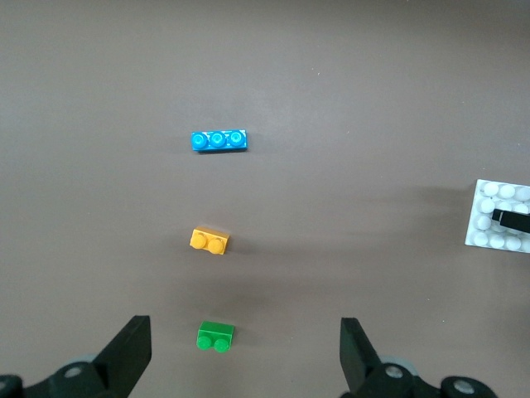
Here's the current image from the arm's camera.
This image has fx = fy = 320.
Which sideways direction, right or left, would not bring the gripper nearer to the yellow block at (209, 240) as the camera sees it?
Right.
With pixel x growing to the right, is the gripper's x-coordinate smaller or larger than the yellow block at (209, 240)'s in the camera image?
Larger.
